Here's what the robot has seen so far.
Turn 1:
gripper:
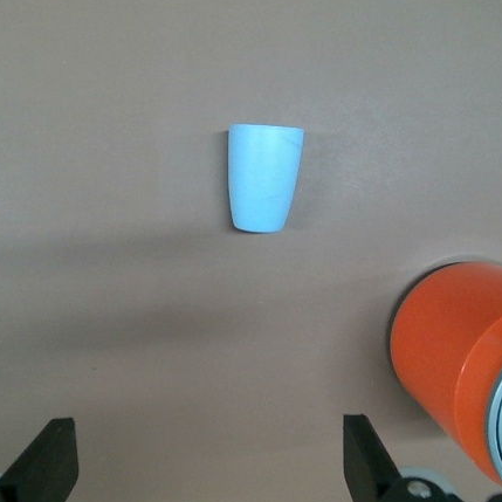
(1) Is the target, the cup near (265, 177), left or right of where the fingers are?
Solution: Right.
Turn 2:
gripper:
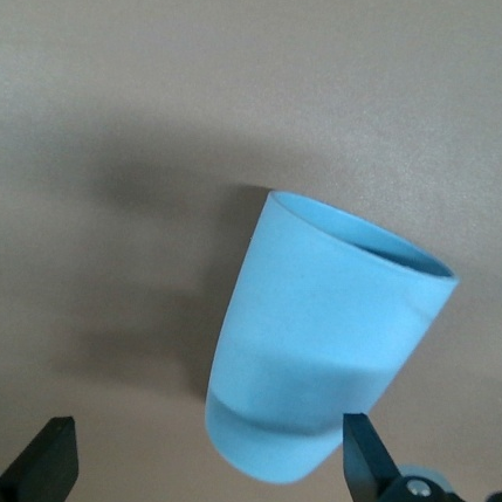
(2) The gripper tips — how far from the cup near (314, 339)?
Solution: 2.0 inches.
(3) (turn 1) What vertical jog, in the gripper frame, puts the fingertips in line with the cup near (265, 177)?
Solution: 4.2 inches up.
